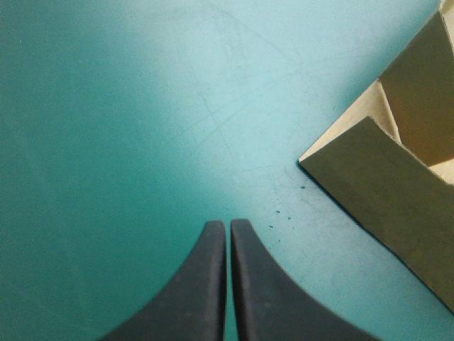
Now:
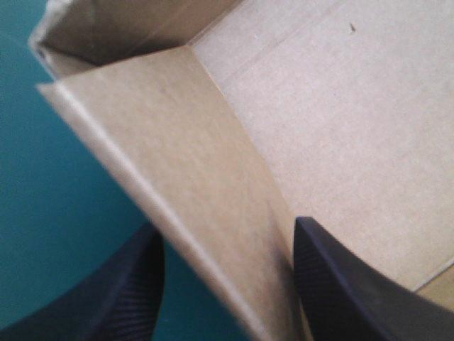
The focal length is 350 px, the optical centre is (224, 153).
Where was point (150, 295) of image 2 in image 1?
on the gripper
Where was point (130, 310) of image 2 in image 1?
on the gripper
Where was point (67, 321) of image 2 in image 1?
on the gripper
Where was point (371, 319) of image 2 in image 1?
on the gripper
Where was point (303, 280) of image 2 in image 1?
on the gripper
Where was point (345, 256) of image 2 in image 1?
on the gripper
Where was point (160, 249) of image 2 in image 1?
on the gripper
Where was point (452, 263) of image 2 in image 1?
out of view
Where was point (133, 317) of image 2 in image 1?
on the gripper
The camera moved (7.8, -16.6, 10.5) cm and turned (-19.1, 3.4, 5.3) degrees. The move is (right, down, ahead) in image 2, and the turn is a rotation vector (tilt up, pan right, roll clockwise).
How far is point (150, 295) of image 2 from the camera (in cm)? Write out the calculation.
Match in image 1: it moves with the camera, so can't triangulate
Depth: about 10.1 cm
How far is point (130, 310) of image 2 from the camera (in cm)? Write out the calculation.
Match in image 1: it moves with the camera, so can't triangulate
Depth: about 8.4 cm
